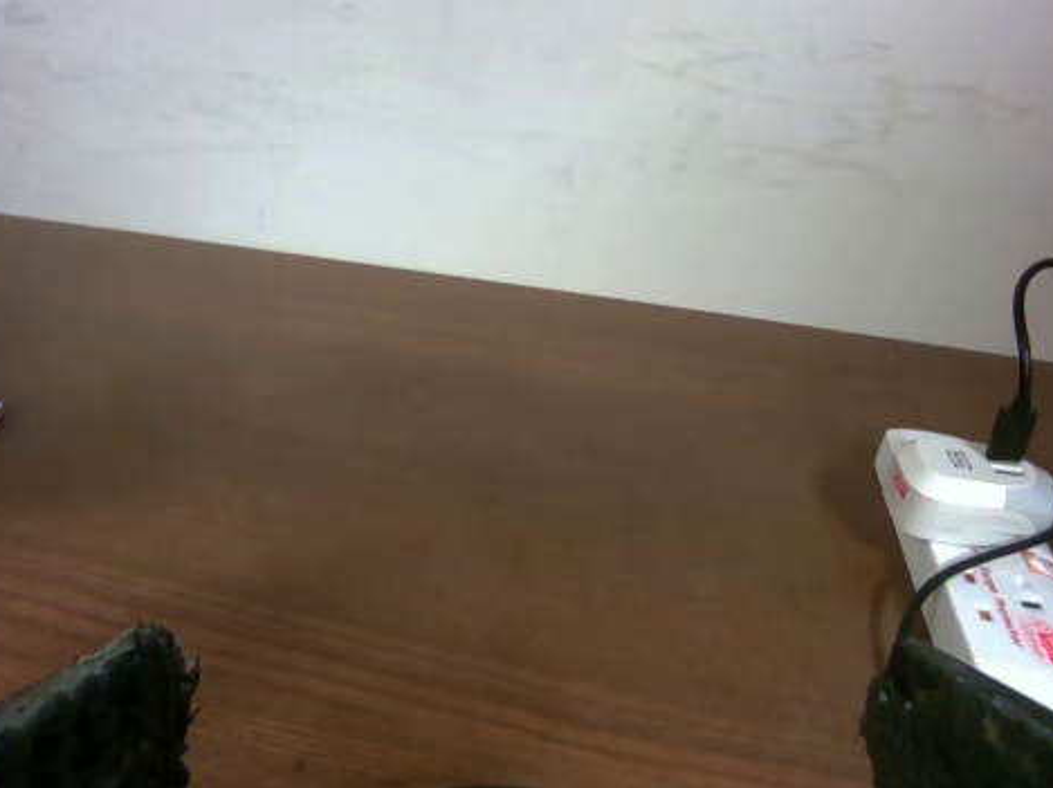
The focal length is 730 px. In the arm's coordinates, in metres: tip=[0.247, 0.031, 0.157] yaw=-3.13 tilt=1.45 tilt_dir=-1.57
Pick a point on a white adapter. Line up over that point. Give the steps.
White adapter: at (1004, 616)
Spot straight below the gripper: below the picture
Gap right in the picture ≈ 0.206 m
Gap up in the picture ≈ 0.150 m
Picture right, in the arm's axes = (cos(yaw), sin(yaw)) = (cos(-3.13), sin(-3.13)) = (-1.000, -0.012)
Picture up, in the arm's axes = (-sin(yaw), cos(yaw)) = (0.012, -1.000)
Move = gap right × picture right + gap up × picture up = 0.206 × (-1.000, -0.012) + 0.150 × (0.012, -1.000) = (-0.204, -0.152) m
Goal = tip + move = (0.247, 0.031) + (-0.204, -0.152) = (0.043, -0.121) m
Distance to move = √((-0.204)² + (-0.152)²) = 0.254 m
Lined up before the move (within 0.02 m)? 0.254 ≥ 0.02, so no
